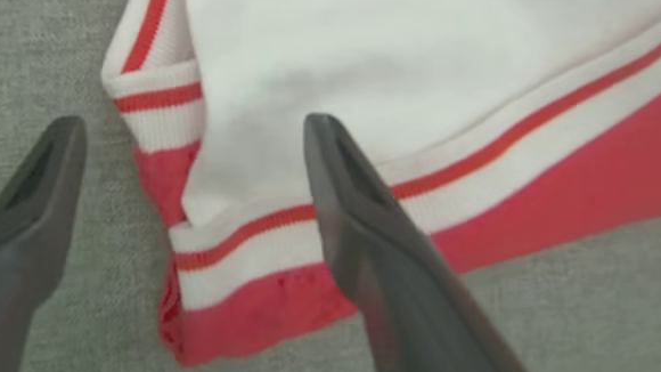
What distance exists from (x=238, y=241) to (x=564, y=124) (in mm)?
82

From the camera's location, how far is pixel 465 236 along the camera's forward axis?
5.65 inches

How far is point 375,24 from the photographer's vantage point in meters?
0.128

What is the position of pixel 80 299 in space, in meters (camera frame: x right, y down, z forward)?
(-0.053, 0.025, 0.116)

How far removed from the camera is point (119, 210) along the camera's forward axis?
117 mm

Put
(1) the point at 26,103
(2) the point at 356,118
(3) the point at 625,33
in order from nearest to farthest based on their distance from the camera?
1. (1) the point at 26,103
2. (2) the point at 356,118
3. (3) the point at 625,33

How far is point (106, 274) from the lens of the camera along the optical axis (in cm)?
11.7

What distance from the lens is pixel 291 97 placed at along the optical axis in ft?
0.394

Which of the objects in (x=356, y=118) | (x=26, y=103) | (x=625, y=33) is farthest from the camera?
(x=625, y=33)

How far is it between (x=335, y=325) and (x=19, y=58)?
0.306 ft

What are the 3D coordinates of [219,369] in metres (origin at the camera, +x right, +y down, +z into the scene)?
(-0.025, 0.041, 0.130)

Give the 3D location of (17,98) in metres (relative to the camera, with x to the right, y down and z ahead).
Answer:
(-0.066, -0.018, 0.106)

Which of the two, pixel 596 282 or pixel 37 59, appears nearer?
pixel 37 59

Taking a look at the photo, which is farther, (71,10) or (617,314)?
(617,314)

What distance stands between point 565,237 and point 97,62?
0.120 meters

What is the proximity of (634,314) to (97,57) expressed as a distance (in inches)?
5.83

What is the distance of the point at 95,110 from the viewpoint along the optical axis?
4.45 inches

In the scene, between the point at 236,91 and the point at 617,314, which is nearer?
the point at 236,91

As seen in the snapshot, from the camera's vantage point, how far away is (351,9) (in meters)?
0.126

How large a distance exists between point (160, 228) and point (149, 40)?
4.2 cm

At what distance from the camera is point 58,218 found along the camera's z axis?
7.9 cm

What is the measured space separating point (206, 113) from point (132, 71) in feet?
0.059

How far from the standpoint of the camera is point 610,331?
167 mm
